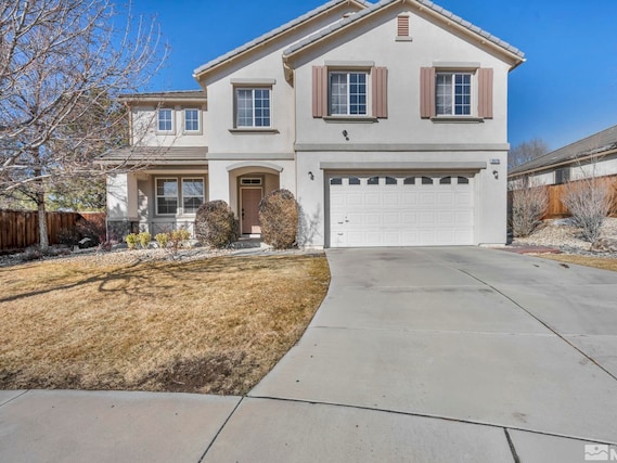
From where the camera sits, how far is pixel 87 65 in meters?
5.47

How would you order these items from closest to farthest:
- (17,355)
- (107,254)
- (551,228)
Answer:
(17,355) < (107,254) < (551,228)

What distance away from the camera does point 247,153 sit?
1259cm

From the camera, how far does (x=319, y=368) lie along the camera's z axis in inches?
131

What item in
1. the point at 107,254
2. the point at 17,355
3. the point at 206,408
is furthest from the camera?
the point at 107,254

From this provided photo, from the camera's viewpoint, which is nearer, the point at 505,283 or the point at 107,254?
the point at 505,283

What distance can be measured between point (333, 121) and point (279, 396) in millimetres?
10017

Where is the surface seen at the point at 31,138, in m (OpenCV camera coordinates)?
(-4.57, -1.54, 5.56)

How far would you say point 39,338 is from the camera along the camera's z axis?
4.20 metres

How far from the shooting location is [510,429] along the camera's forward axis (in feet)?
7.93

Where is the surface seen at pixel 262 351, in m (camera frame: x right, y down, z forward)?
(-0.50, 1.31, 3.71)

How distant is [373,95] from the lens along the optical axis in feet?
37.5

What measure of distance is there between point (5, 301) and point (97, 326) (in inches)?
110

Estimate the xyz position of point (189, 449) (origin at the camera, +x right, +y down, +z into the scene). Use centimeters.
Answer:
(-79, 144, 224)

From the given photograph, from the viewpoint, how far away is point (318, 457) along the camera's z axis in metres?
2.18

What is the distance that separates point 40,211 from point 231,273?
33.1 ft

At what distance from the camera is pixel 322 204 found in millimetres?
11336

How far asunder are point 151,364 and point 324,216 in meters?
8.55

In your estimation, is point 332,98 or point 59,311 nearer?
point 59,311

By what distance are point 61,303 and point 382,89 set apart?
1058 cm

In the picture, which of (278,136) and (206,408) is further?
(278,136)

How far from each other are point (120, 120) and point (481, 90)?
36.2ft

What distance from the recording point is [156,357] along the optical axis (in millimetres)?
3605
